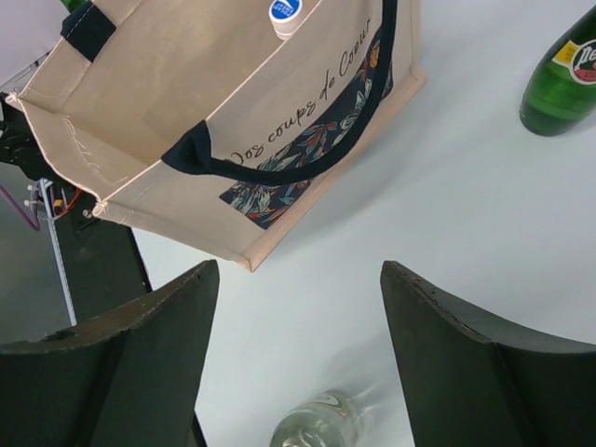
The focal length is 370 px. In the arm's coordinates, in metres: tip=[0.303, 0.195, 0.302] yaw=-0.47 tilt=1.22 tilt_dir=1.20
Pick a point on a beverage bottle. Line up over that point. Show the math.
Beverage bottle: pixel (560, 97)
Going straight down, the gripper lands at: (365, 317)
Offset right in the picture ≈ 0.205 m
Offset up in the picture ≈ 0.196 m
Picture right, in the arm's axes = (cos(yaw), sin(yaw)) = (cos(-0.47), sin(-0.47)) = (0.892, -0.453)
Picture up, in the arm's axes = (-sin(yaw), cos(yaw)) = (0.453, 0.892)
Move = offset right × picture right + offset up × picture up = 0.205 × (0.892, -0.453) + 0.196 × (0.453, 0.892) = (0.272, 0.082) m
Goal = tip + move = (0.303, 0.195) + (0.272, 0.082) = (0.575, 0.277) m
Distance to move = √(0.272² + 0.082²) = 0.284 m
Lined up before the move (within 0.02 m)? 0.284 ≥ 0.02, so no
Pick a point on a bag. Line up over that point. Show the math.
Bag: pixel (140, 70)
Going straight down, the gripper lands at: (365, 317)
Offset right in the picture ≈ -0.183 m
Offset up in the picture ≈ 0.219 m
Picture right, in the arm's axes = (cos(yaw), sin(yaw)) = (cos(-0.47), sin(-0.47)) = (0.892, -0.453)
Picture up, in the arm's axes = (-sin(yaw), cos(yaw)) = (0.453, 0.892)
Move = offset right × picture right + offset up × picture up = -0.183 × (0.892, -0.453) + 0.219 × (0.453, 0.892) = (-0.064, 0.278) m
Goal = tip + move = (0.303, 0.195) + (-0.064, 0.278) = (0.239, 0.473) m
Distance to move = √((-0.064)² + 0.278²) = 0.285 m
Lined up before the move (within 0.02 m)? 0.285 ≥ 0.02, so no
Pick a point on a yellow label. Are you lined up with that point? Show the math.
Yellow label: pixel (568, 51)
Going straight down, the gripper lands at: (365, 317)
Offset right in the picture ≈ 0.200 m
Offset up in the picture ≈ 0.211 m
Picture right, in the arm's axes = (cos(yaw), sin(yaw)) = (cos(-0.47), sin(-0.47)) = (0.892, -0.453)
Picture up, in the arm's axes = (-sin(yaw), cos(yaw)) = (0.453, 0.892)
Move = offset right × picture right + offset up × picture up = 0.200 × (0.892, -0.453) + 0.211 × (0.453, 0.892) = (0.274, 0.098) m
Goal = tip + move = (0.303, 0.195) + (0.274, 0.098) = (0.577, 0.293) m
Distance to move = √(0.274² + 0.098²) = 0.291 m
Lined up (within 0.02 m)? 0.291 ≥ 0.02, so no
